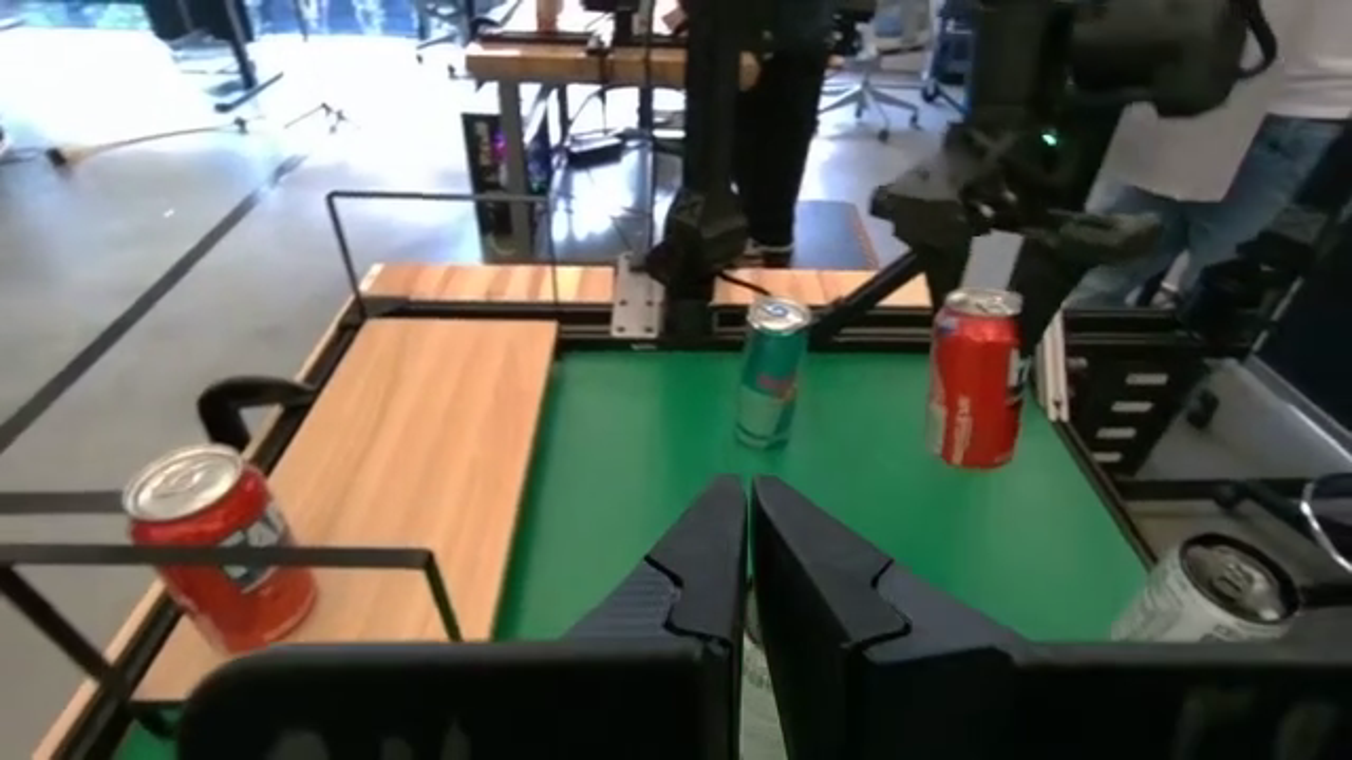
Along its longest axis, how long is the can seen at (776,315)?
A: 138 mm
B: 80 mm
A
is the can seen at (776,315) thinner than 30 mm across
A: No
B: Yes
A
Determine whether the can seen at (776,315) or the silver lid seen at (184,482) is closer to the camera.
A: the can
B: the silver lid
B
